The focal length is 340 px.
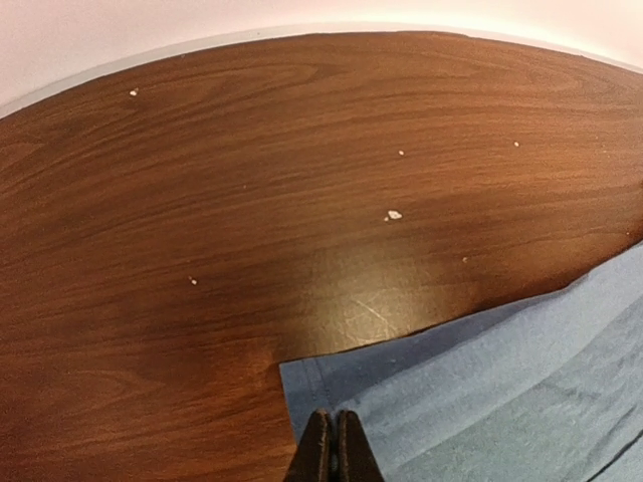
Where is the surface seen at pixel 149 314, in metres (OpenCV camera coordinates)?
(-0.103, 0.036, 0.172)

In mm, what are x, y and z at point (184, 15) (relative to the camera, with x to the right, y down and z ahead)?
(-122, -199, 219)

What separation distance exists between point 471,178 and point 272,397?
195mm

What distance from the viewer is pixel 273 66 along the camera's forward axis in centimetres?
23.2

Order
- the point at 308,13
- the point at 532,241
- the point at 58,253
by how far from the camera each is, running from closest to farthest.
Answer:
the point at 58,253 → the point at 532,241 → the point at 308,13

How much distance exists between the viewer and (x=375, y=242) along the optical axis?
202 mm

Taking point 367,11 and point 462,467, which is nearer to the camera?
point 462,467

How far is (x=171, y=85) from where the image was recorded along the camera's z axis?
8.52 inches

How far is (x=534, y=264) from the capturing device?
21.4cm

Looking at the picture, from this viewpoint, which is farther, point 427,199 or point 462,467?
point 427,199

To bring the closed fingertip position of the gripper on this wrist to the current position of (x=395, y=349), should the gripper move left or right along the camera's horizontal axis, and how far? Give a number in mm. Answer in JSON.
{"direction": "right", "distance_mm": 36}

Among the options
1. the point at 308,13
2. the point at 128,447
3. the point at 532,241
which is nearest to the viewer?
the point at 128,447

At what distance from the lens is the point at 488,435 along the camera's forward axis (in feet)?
0.564

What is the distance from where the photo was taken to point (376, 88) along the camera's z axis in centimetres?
23.7

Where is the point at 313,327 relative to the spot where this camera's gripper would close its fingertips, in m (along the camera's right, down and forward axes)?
(-0.010, -0.011, 0.090)

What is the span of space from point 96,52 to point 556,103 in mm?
445

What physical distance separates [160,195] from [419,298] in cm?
17.2

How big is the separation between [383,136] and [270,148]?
0.078 meters

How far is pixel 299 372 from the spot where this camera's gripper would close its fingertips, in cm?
8.5

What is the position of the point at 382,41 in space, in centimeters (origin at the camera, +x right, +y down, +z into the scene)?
(4.6, -18.4, 25.6)

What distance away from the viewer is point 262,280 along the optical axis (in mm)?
187

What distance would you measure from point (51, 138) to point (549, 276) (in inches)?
15.53

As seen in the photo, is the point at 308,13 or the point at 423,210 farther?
the point at 308,13

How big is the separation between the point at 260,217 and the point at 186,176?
0.057m

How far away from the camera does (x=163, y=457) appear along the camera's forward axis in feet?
0.494

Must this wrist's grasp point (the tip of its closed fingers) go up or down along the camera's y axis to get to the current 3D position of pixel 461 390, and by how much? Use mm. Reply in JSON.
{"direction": "down", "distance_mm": 28}

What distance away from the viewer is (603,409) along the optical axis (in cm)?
18.8
